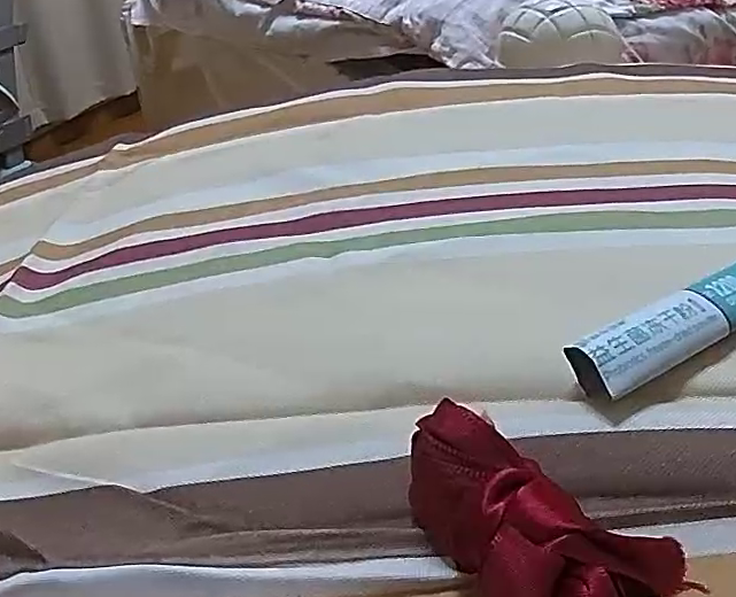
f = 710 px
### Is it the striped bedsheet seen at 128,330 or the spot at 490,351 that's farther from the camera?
the striped bedsheet seen at 128,330

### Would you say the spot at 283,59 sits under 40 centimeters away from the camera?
no

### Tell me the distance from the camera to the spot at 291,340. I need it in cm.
roughly 20.4 centimeters

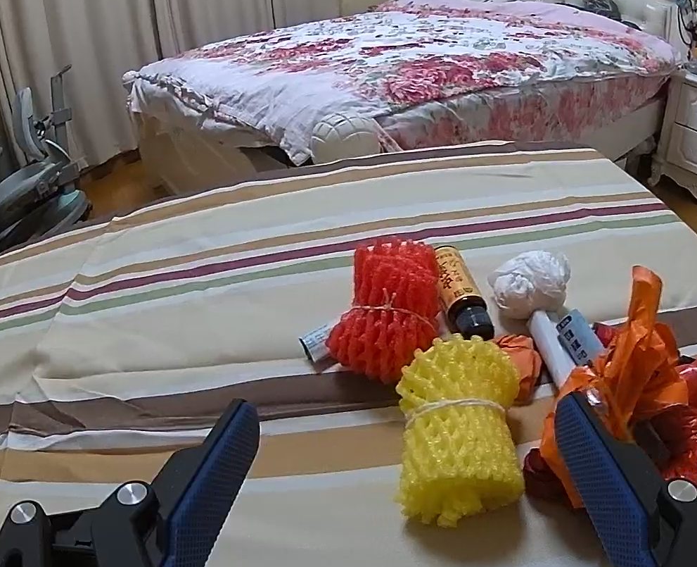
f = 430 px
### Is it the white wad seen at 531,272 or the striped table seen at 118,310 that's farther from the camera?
the striped table

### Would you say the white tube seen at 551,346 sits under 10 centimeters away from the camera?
no

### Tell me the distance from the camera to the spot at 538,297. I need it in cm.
roughly 21.7 centimeters

